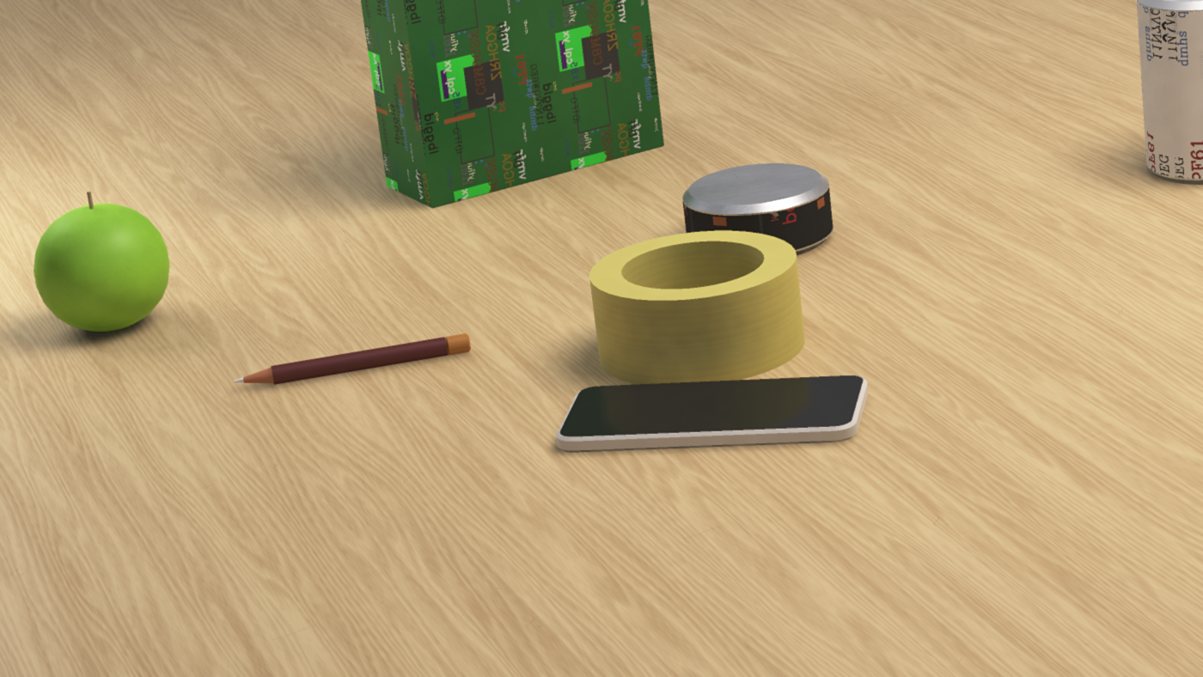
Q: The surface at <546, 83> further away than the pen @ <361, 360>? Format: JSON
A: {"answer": true}
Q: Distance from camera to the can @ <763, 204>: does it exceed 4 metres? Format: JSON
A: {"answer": false}
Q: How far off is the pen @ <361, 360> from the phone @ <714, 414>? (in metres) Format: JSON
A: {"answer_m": 0.23}
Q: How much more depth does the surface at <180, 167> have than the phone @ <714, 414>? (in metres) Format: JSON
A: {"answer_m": 0.56}
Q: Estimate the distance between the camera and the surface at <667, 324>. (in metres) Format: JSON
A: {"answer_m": 1.73}
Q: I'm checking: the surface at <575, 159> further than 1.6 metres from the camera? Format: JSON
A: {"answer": true}
